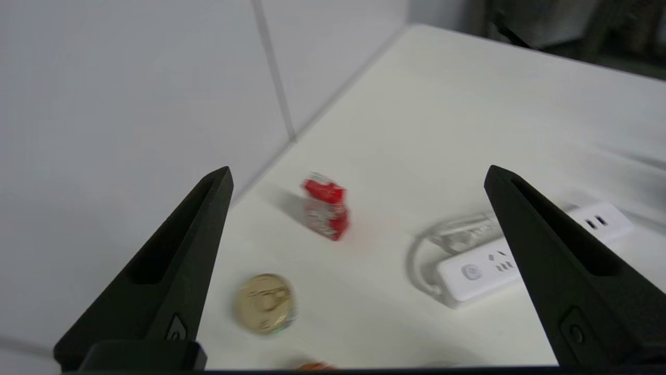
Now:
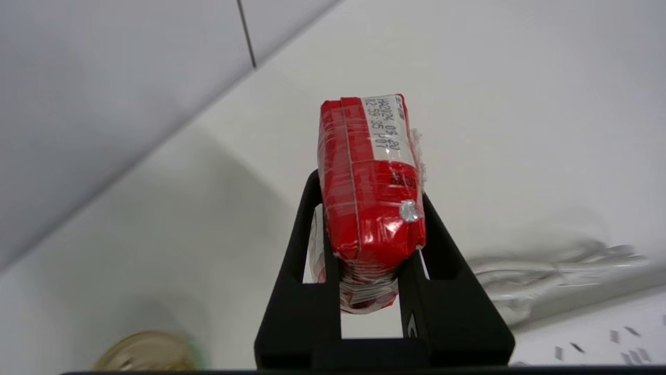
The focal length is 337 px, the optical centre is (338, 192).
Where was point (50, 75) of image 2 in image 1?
[191, 148]
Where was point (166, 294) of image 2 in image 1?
[253, 269]
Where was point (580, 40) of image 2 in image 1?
[493, 82]
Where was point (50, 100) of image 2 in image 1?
[189, 162]
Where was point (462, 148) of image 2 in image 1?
[424, 159]
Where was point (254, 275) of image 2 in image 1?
[305, 251]
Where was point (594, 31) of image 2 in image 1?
[501, 75]
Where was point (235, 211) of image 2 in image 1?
[288, 217]
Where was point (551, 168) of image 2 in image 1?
[483, 161]
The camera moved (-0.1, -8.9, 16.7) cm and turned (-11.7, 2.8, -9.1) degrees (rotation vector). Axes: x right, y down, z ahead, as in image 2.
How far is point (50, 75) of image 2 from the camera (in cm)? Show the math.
Same point in image 1: (191, 148)
Lens distortion: small
Corrected for the turn = (191, 148) rotated by (11.7, -2.8, 9.1) degrees = (177, 47)
Disparity in x = 177 - 50 = 127 px
Pixels from centre = 177 - 338 = -161 px
Depth = (focal length * move right - pixels from centre * move ahead) / disparity = (337 * (-0.1) - (-161) * 16.7) / 127 = (-33.7 - (-2688.7)) / 127 = 2655 / 127 = 20.9 cm
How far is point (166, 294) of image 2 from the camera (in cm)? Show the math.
Same point in image 1: (253, 269)
Lens distortion: small
Corrected for the turn = (253, 269) rotated by (11.7, -2.8, 9.1) degrees = (232, 184)
Disparity in y = 184 - 294 = -110 px
Pixels from centre = 184 - 192 = -8 px
Depth = (focal length * move down - pixels from centre * move ahead) / disparity = (337 * (-8.9) - (-8) * 16.7) / (-110) = (-2999.3 - (-133.6)) / (-110) = -2865.7 / (-110) = 26.1 cm
